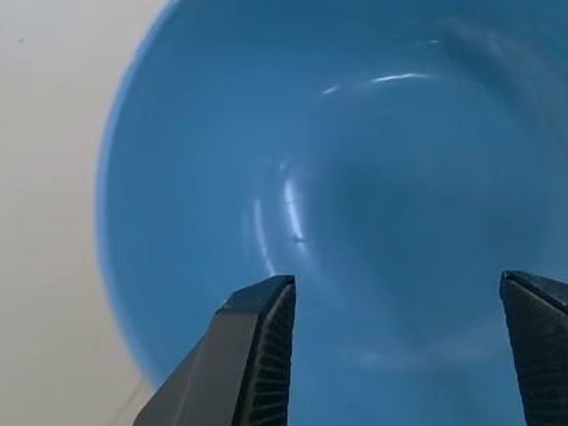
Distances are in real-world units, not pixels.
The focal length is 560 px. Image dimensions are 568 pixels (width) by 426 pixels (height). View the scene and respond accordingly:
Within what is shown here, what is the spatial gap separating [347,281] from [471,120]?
0.057 metres

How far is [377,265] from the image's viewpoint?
155 millimetres

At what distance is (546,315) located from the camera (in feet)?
0.252

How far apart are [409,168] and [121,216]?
7.9cm

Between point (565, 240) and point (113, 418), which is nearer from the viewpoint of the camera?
point (565, 240)

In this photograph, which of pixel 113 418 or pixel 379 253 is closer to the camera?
pixel 379 253

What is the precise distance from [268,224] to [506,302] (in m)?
0.088

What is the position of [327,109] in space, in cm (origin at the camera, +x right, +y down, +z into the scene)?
(1.4, -3.2, 17.3)

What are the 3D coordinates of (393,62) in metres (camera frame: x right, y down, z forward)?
(0.033, -0.045, 0.165)

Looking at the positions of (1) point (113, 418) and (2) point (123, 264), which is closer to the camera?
(2) point (123, 264)

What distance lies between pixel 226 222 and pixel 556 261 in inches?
3.60

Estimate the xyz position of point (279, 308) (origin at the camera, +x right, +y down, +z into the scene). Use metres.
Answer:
(-0.001, 0.015, 0.085)

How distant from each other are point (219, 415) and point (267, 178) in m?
0.115

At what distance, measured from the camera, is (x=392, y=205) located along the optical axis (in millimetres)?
158

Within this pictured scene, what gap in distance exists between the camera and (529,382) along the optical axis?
0.084m

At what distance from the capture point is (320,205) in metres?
0.169

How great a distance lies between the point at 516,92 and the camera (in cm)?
14.5

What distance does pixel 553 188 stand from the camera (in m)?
0.138

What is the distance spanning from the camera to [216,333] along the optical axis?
76 mm

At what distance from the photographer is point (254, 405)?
2.58 inches

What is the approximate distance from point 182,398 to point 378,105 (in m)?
0.122
